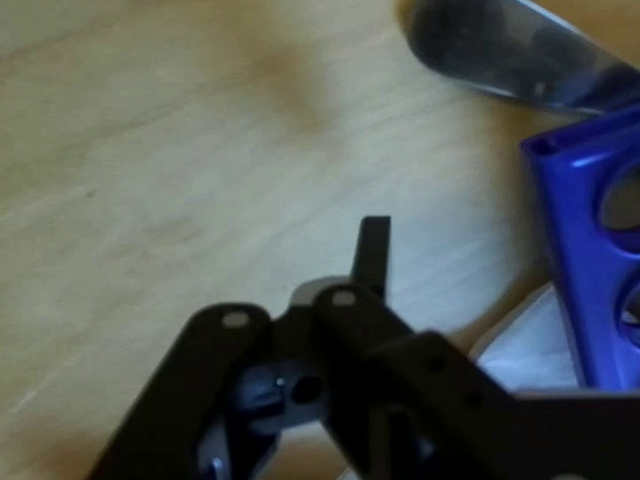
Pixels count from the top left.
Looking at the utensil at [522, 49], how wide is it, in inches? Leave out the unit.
0.9
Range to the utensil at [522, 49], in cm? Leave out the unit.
16.2
